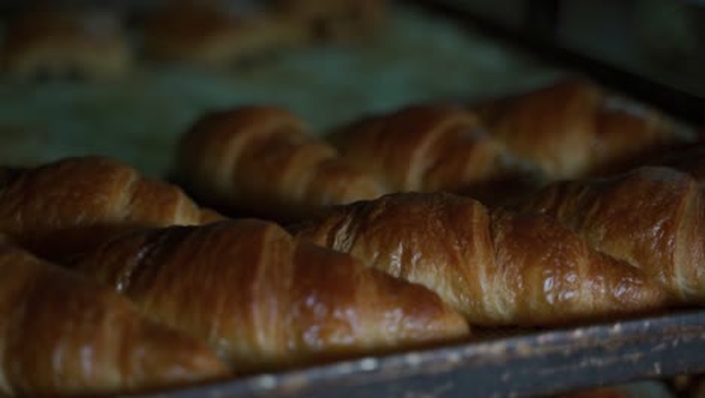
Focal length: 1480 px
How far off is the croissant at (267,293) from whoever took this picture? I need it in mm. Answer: The depth is 504mm.
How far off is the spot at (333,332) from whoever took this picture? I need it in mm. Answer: The depth is 503mm.
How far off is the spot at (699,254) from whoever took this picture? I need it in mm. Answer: The depth is 576mm.
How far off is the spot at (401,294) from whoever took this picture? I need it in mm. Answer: The depth is 519mm.
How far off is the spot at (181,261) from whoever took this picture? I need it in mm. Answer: The depth is 513mm.
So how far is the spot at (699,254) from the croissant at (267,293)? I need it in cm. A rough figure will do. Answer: Roughly 18cm.
